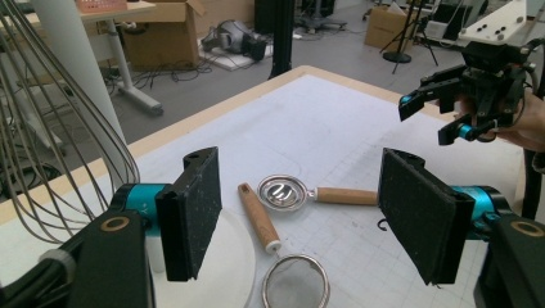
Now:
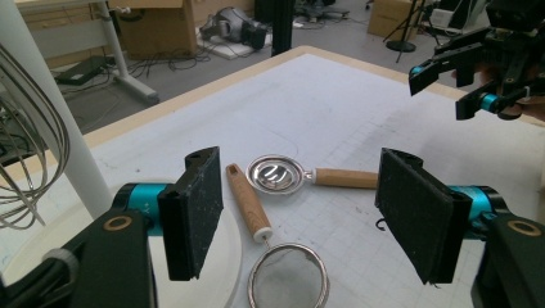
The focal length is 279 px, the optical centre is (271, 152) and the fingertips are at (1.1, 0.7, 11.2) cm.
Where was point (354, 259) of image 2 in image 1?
[350, 268]
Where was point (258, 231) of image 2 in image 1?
[269, 244]
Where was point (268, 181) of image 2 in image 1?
[275, 199]
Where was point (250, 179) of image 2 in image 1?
[260, 197]
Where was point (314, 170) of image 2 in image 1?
[315, 189]
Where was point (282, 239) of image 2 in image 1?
[289, 250]
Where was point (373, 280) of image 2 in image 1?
[366, 285]
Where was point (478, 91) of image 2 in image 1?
[456, 122]
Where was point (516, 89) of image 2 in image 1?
[487, 120]
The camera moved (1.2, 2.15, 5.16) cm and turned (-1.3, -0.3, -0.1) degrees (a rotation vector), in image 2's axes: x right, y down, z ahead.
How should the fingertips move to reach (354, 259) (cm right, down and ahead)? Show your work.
In image 1: (350, 268)
Lens distortion: small
Corrected for the turn = (350, 268) rotated by (1.3, 0.3, 0.1) degrees = (351, 261)
Disparity in x = 351 - 354 = -3 px, too small to triangulate
Estimated depth ≈ 27.5 cm
Right of the camera ≈ 8.2 cm
Down from the camera ≈ 10.7 cm
Offset = (right, down, depth) - fingertips = (8.2, 10.7, 27.5) - (1.1, 0.7, 11.2) = (7.1, 10.0, 16.3) cm
Between the fingers? no
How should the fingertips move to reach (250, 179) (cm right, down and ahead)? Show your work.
In image 1: (260, 197)
Lens distortion: small
Corrected for the turn = (260, 197) rotated by (1.3, 0.3, 0.1) degrees = (261, 191)
Disparity in y = 191 - 179 = 12 px
Pixels from centre = 191 - 152 = 39 px
Depth = (focal length · move down - pixels from centre · move ahead) / disparity = (279 · 2.15 - 39 · 5.16) / 12 = (599.85 - 201.24) / 12 = 398.61 / 12 = 33.2 cm
Right of the camera = (x - centre x) · depth / focal length = (250 - 271) · 33.2 / 279 = -2.5 cm
Down from the camera = (y - centre y) · depth / focal length = (179 - 152) · 33.2 / 279 = 3.2 cm
Offset = (right, down, depth) - fingertips = (-2.5, 3.2, 33.2) - (1.1, 0.7, 11.2) = (-3.6, 2.5, 22.0) cm
Between the fingers? no
